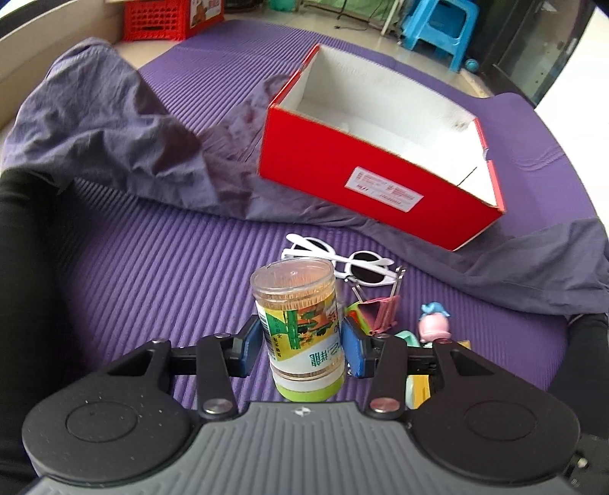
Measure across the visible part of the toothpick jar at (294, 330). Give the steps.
Real size ≈ 3.5 cm
Edge pixels: (264, 335), (339, 325)
Size in pixels = √((339 - 264)² + (335 - 325)²) = 76 px
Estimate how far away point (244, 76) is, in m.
0.484
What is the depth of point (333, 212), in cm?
32.1
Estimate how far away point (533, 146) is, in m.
0.585
